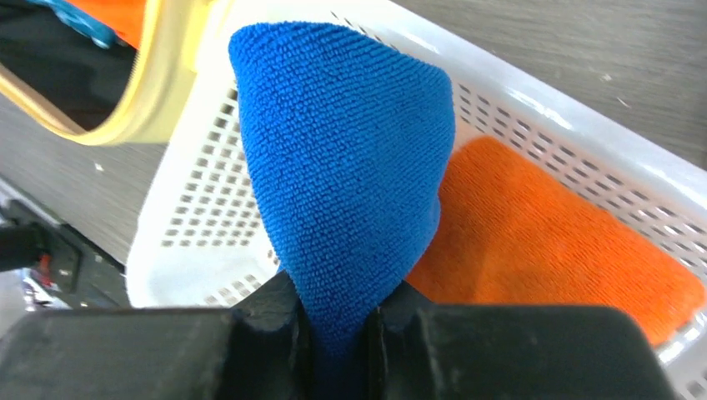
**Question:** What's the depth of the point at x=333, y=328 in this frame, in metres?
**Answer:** 0.083

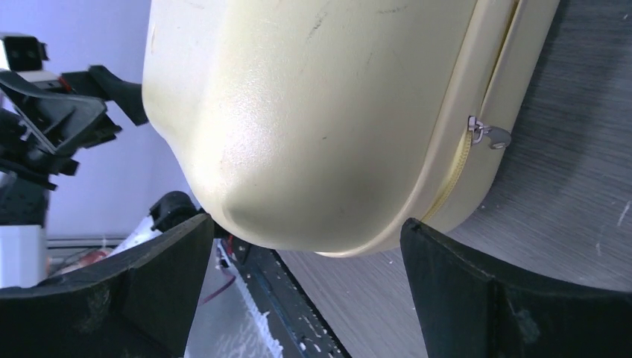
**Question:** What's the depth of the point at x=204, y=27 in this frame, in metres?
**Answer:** 0.167

